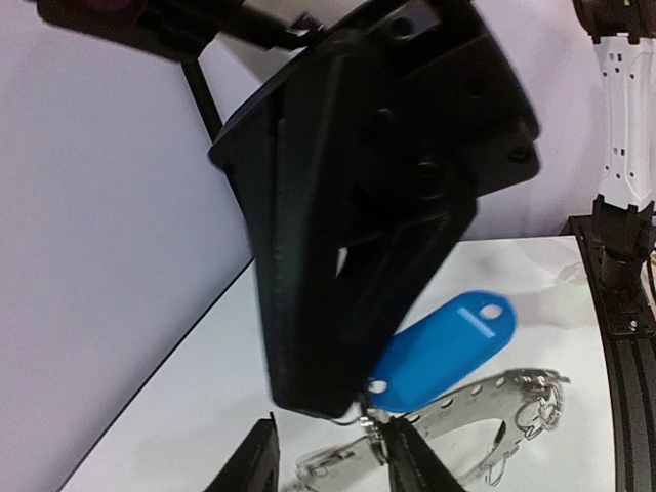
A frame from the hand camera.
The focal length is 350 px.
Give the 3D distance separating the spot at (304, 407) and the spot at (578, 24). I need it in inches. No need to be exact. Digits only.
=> 26
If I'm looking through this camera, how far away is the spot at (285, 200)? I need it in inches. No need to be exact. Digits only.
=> 3
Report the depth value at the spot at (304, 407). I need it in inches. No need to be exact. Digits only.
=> 3
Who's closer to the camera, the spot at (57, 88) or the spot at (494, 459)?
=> spot at (494, 459)
